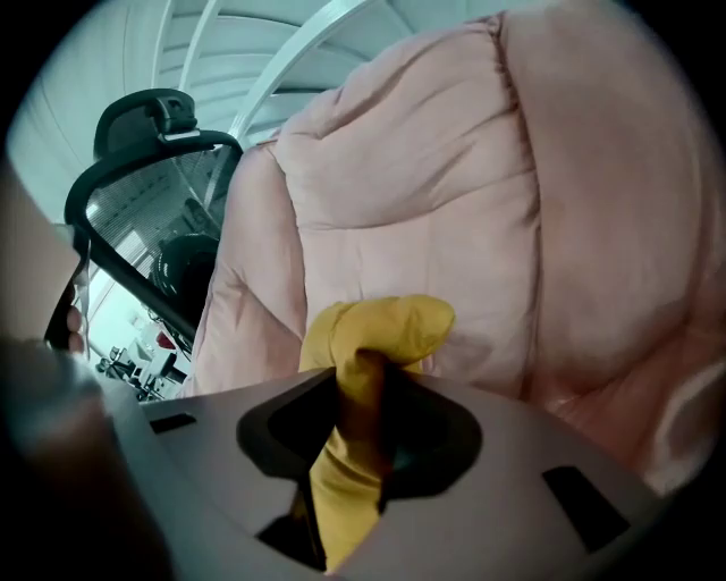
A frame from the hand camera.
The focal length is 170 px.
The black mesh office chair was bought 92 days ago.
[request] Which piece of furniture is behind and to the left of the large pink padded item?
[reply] a black mesh-backed chair
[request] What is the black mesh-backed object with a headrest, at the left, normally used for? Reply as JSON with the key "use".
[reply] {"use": "sitting"}
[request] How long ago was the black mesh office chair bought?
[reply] 92 days ago
[request] What's the straight distance from the yellow fabric @ x=380, y=330 over to the point at x=497, y=252? Report lengths in centimeters.
[reply] 12.9
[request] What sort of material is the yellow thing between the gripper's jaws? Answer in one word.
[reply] fabric
[request] I need to know which is nearer the camera, the point at x=429, y=280 or the yellow fabric @ x=380, y=330.
[reply] yellow fabric @ x=380, y=330
